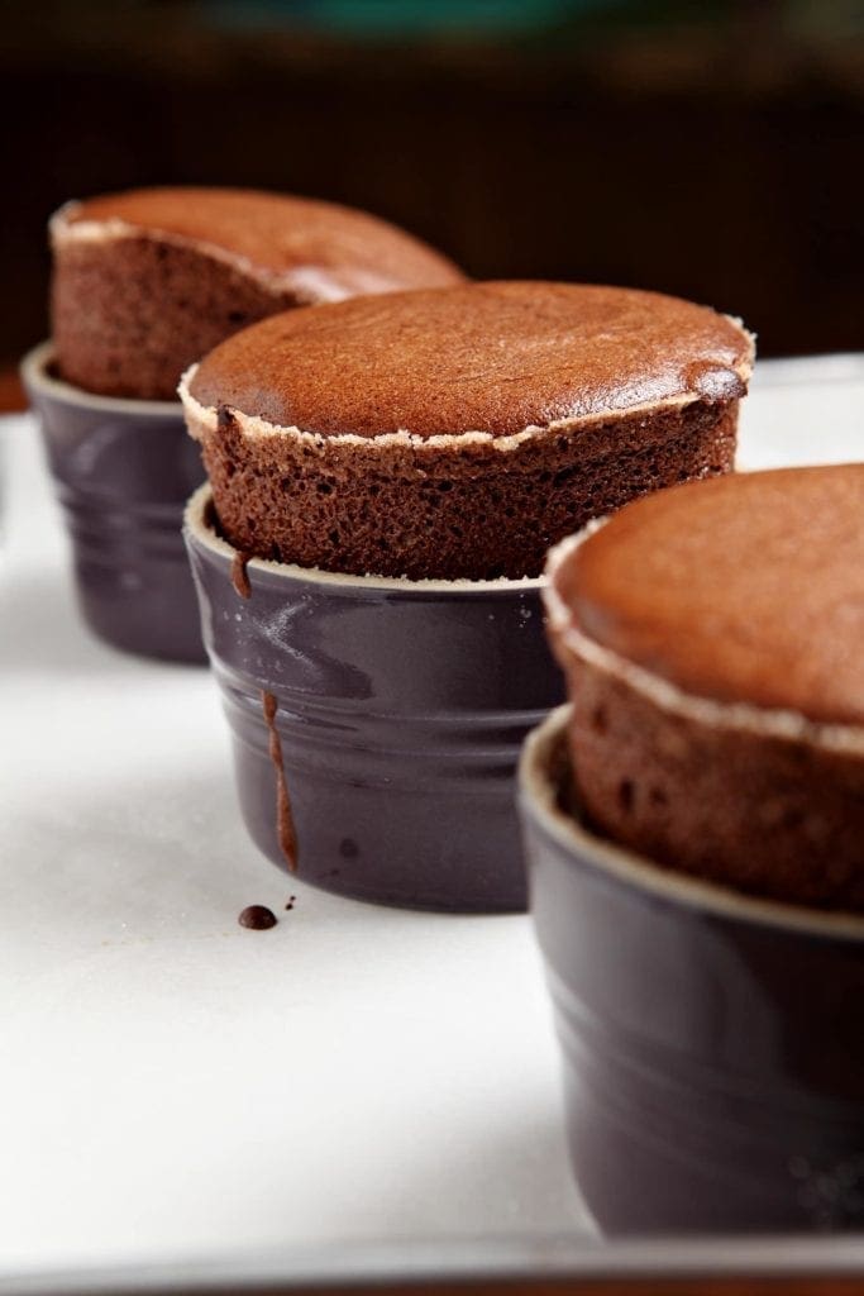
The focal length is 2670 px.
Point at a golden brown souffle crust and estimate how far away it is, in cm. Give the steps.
Location: (462, 423)
Endpoints: (205, 457), (745, 384)
Span in the image = √((745 - 205)² + (457 - 384)²) = 545 px
True span ≈ 8.6 cm
Depth = focal length · true span / span in the image = 2670 · 8.6 / 545 = 42.1 cm
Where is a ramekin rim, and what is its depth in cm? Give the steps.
Location: (340, 579)
Endpoints: (185, 529), (540, 589)
Span in the image = √((540 - 185)² + (589 - 529)²) = 360 px
True span ≈ 5.7 cm
Depth = focal length · true span / span in the image = 2670 · 5.7 / 360 = 42.3 cm
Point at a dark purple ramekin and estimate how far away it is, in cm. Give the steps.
Location: (380, 720)
Endpoints: (197, 495), (524, 908)
Span in the image = √((524 - 197)² + (908 - 495)²) = 527 px
True span ≈ 8.5 cm
Depth = focal length · true span / span in the image = 2670 · 8.5 / 527 = 43.1 cm
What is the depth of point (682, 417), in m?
0.419
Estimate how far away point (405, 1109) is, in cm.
37.8
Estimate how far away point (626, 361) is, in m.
0.421
